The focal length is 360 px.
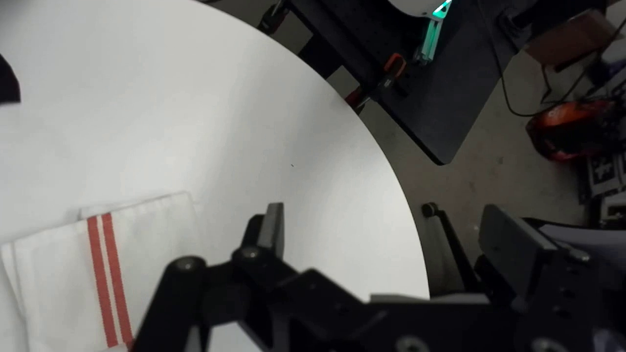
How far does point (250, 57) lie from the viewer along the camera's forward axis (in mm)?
522

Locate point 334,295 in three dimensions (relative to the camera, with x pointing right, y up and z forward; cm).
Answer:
(0.5, -3.0, 9.0)

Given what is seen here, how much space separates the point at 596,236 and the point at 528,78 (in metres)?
1.698

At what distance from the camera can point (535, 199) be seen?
2122mm

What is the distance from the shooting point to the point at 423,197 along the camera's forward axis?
1.760 meters

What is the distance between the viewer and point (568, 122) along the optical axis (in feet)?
6.869

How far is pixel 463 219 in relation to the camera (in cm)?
184.6

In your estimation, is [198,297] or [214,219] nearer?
[198,297]

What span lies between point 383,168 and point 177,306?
1.719 ft

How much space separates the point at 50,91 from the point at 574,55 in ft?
9.440

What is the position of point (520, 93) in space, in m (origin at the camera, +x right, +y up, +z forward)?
(1.316, 0.539, 2.303)

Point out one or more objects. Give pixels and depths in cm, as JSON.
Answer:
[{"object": "towel", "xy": [58, 278], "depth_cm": 35.9}]

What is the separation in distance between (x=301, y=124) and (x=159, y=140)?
0.656 feet

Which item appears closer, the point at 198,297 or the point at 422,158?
the point at 198,297

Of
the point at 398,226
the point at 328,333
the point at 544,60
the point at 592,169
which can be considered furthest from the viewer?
the point at 544,60

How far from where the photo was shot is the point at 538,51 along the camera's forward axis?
2418mm

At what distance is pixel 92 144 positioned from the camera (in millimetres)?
417

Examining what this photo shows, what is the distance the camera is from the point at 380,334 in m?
0.076
